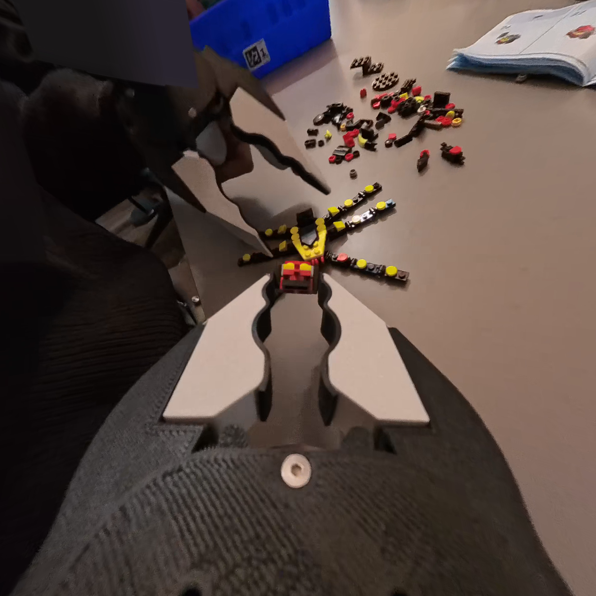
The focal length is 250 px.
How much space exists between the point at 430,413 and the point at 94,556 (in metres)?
0.072

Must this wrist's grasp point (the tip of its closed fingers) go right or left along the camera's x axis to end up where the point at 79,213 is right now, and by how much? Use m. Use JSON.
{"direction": "left", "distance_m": 0.298}

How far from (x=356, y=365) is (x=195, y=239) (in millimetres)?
280

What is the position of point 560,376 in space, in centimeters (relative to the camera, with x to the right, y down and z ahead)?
(14.6, 4.3, 13.9)

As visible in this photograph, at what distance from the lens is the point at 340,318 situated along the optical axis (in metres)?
0.097

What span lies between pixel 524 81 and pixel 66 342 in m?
0.464

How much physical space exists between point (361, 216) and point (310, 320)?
10.8 cm

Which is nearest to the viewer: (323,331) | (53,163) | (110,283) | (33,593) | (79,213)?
(33,593)

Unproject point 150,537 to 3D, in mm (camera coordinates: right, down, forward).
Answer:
(-24, 40, 41)

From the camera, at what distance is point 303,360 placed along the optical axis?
19.1 centimetres

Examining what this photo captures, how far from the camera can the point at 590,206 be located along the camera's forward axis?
174 millimetres

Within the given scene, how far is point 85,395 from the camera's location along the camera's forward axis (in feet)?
0.563

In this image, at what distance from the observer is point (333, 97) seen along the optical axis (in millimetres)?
344

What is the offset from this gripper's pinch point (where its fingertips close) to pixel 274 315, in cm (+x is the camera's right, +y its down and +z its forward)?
(-2.0, 2.9, 6.5)

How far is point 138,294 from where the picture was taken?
239 millimetres

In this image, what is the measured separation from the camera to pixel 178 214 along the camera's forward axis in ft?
1.105

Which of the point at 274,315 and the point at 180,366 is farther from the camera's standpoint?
the point at 274,315

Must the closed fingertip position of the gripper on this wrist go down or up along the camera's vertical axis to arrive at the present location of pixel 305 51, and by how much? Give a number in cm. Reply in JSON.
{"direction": "up", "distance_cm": 41.7}

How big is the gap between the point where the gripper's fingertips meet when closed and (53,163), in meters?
0.339

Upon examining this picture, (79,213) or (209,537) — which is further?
(79,213)

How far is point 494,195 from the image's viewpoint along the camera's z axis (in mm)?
201

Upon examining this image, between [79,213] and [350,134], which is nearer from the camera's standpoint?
[350,134]

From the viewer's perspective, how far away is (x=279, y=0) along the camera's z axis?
373 millimetres

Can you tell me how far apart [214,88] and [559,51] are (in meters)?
0.305

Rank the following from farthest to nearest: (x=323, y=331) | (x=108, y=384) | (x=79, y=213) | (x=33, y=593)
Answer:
(x=79, y=213) > (x=108, y=384) > (x=323, y=331) > (x=33, y=593)

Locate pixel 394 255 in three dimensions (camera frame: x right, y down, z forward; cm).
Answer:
(7.9, -3.5, 20.6)

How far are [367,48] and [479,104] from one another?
0.759 feet
